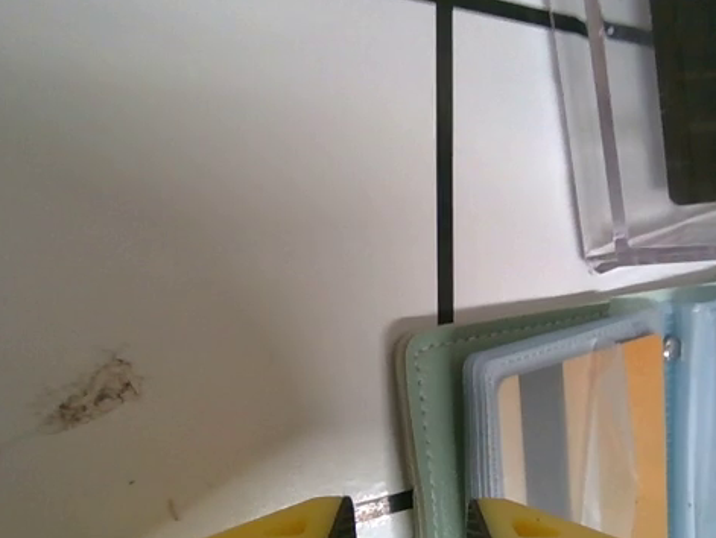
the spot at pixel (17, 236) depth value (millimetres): 89
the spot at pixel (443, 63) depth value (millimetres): 119
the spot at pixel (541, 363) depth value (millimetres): 122
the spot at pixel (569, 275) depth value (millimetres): 136
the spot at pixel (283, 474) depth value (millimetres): 108
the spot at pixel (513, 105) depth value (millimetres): 127
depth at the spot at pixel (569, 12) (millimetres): 133
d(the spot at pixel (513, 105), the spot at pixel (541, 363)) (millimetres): 55
